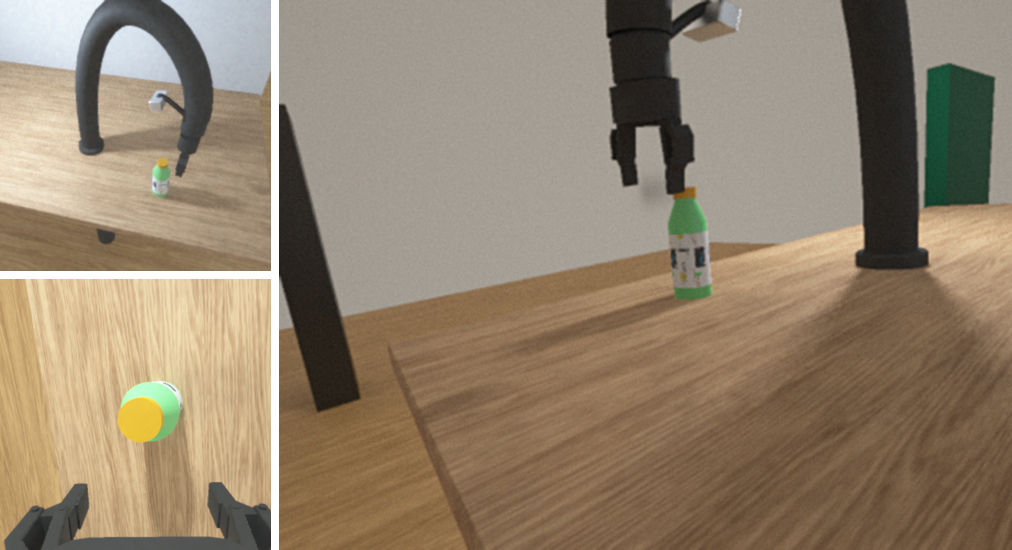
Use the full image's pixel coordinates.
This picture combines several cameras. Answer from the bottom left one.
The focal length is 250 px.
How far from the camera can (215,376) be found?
28.5 centimetres

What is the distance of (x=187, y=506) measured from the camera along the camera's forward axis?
12.25 inches

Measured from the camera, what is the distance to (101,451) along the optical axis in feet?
1.069

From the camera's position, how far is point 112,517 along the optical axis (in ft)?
1.100

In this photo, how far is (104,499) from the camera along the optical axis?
334 millimetres

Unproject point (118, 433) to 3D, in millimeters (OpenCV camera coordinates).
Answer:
(-20, 25, 318)

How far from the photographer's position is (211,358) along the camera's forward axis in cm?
28.3

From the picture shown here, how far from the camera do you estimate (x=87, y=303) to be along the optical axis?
0.305 meters

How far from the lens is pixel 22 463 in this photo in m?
1.164
